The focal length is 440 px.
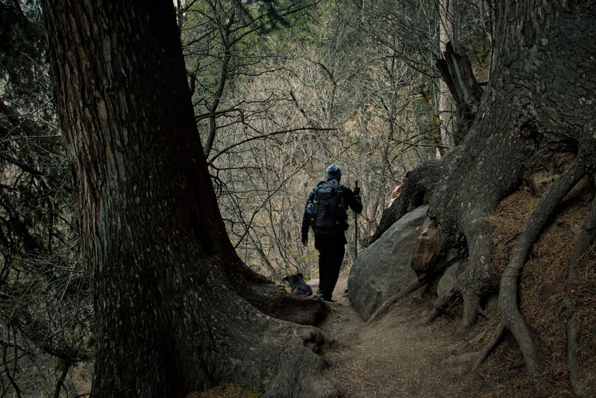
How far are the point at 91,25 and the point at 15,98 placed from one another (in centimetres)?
379

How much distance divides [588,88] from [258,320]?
3378mm

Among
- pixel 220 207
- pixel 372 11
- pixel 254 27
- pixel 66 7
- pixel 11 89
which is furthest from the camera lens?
pixel 220 207

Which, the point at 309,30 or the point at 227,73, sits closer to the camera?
the point at 227,73

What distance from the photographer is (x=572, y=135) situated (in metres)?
3.70

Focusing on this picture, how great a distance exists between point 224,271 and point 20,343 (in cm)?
720

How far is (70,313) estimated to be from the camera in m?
5.79

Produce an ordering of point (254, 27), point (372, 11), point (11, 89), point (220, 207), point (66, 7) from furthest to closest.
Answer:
point (220, 207)
point (372, 11)
point (254, 27)
point (11, 89)
point (66, 7)

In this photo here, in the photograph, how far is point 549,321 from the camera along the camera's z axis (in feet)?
10.6

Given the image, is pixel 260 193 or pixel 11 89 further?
pixel 260 193

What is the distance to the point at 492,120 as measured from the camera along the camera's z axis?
429 centimetres

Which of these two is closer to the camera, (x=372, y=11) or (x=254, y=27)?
(x=254, y=27)

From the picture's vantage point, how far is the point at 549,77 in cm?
383

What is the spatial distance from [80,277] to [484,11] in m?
9.15

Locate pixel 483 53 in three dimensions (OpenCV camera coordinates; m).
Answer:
(5.40, -4.24, 12.90)

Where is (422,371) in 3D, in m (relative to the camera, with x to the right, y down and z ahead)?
(1.00, 1.38, 3.55)

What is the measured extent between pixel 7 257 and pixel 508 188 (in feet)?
19.2

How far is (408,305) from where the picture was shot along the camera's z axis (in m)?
4.87

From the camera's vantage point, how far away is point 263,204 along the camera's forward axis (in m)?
9.51

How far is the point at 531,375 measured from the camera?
3.04m

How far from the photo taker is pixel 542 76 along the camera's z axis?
3.89 m

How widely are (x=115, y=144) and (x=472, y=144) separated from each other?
133 inches

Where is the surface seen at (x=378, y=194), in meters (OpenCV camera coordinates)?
(2.69, -0.14, 14.70)
